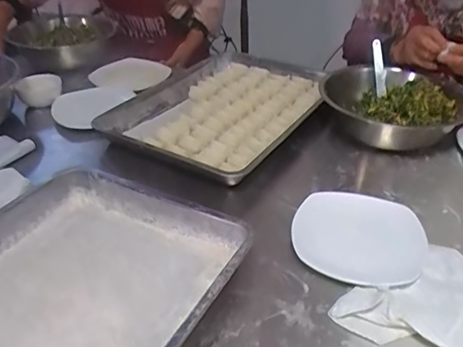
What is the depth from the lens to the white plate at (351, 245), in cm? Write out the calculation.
Edge pixels: (292, 224), (425, 255)
True size across the line of sight ≈ 19.6 cm
Size in the image = √((425 - 292)² + (255 - 224)²) = 137 px
Focal length ≈ 450 px
Depth = focal length × true size / size in the image = 450 × 19.6 / 137 = 64.4 cm
